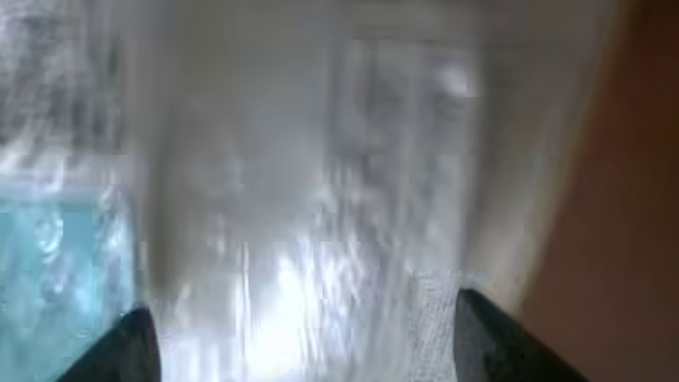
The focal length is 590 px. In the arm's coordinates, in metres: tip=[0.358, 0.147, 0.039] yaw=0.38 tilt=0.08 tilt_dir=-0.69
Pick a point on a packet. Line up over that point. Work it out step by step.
Packet: at (312, 80)
Where the gripper would land: (281, 181)
Offset right in the picture ≈ 0.006 m
Offset up in the picture ≈ 0.027 m
Picture right, in the arm's axes = (cos(yaw), sin(yaw)) = (cos(0.38), sin(0.38)) = (0.929, 0.371)
Picture up, in the arm's axes = (-sin(yaw), cos(yaw)) = (-0.371, 0.929)
Move = offset right * picture right + offset up * picture up = 0.006 * (0.929, 0.371) + 0.027 * (-0.371, 0.929) = (-0.004, 0.027) m
Target = tip + move = (0.358, 0.147) + (-0.004, 0.027) = (0.354, 0.174) m
Length of the move = sqrt((-0.004)^2 + 0.027^2) = 0.027 m
Lined up already (within 0.02 m)? 0.027 >= 0.02, so no
